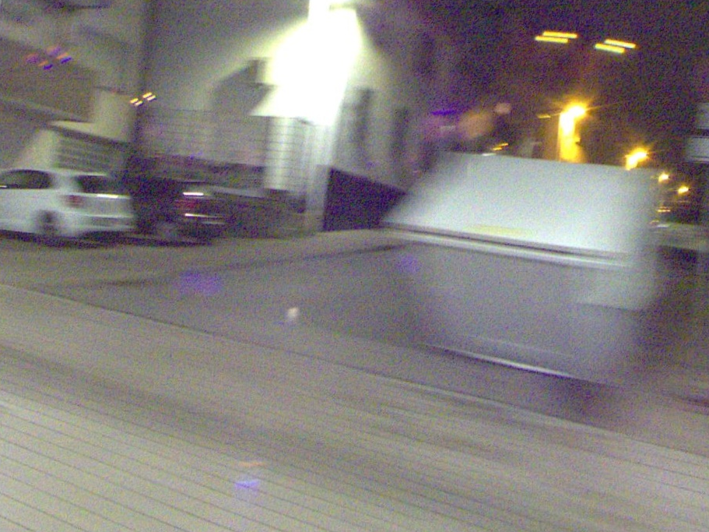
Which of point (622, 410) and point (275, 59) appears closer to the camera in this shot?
point (622, 410)

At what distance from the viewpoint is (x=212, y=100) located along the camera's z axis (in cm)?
2150

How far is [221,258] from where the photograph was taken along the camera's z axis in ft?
47.4

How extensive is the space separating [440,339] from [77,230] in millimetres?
8119

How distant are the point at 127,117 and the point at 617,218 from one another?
16.8 m

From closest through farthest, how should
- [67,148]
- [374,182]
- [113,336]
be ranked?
[113,336], [67,148], [374,182]

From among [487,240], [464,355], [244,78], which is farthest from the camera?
[244,78]

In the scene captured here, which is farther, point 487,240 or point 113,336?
point 113,336

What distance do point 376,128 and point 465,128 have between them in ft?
26.9

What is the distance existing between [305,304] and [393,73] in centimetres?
1393

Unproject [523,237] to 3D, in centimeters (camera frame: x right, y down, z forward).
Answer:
(145, -25, 679)

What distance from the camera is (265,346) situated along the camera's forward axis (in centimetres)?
789

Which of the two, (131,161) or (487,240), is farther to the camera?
(131,161)

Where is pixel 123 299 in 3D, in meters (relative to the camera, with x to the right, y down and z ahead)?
(-2.94, 0.41, 9.57)

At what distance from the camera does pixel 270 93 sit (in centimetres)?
2066

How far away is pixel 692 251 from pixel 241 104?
1382cm

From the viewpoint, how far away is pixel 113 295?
31.9 ft

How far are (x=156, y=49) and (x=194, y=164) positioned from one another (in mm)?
4725

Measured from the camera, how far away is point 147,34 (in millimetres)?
21120

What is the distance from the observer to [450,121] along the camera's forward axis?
29125mm

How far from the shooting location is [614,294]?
7.63 metres

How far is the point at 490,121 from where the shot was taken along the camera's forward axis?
2879 cm

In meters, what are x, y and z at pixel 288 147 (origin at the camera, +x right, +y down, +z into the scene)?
(-1.79, -3.04, 20.34)
